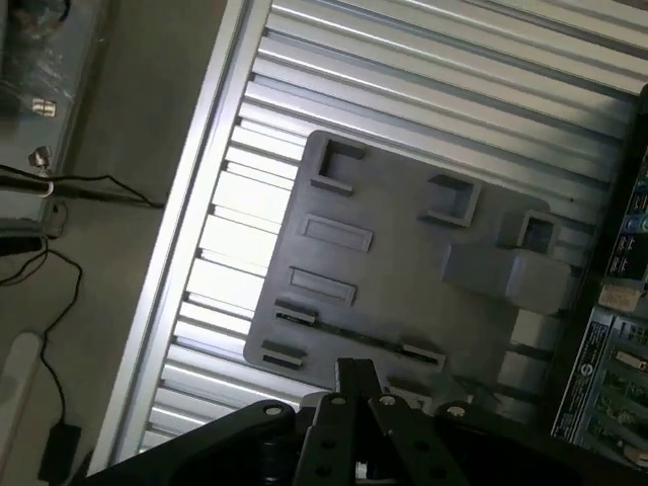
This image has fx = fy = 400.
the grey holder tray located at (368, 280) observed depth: 33.7 centimetres
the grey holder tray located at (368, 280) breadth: 21.6 centimetres
